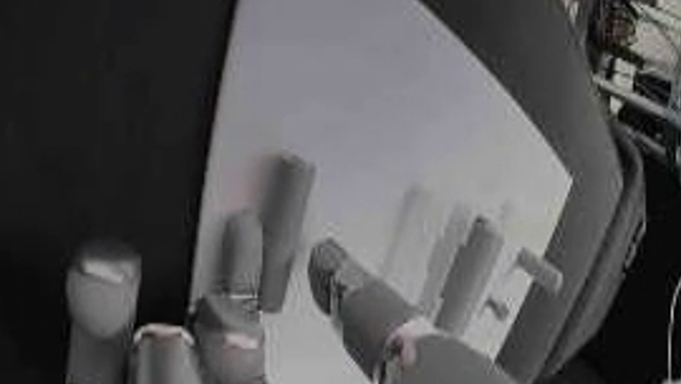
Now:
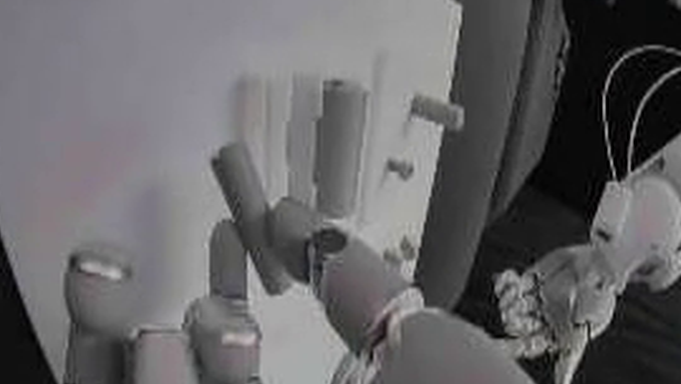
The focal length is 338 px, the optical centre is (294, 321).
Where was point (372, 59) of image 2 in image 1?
[500, 204]
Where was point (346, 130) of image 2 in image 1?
[481, 264]
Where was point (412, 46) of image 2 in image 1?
[530, 203]
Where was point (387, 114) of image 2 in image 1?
[500, 258]
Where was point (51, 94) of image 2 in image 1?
[283, 124]
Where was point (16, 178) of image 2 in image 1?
[229, 178]
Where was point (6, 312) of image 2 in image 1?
[165, 290]
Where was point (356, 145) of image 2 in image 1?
[484, 280]
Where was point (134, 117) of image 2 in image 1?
[335, 180]
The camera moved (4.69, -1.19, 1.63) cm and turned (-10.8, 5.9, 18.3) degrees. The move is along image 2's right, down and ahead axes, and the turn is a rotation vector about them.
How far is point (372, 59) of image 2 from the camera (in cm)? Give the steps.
In image 1: (500, 204)
Lens distortion: too large to triangulate
Depth by eye ≈ 20.5 cm
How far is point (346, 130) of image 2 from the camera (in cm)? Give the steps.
In image 1: (481, 264)
Lens distortion: too large to triangulate
Depth by eye ≈ 16.9 cm
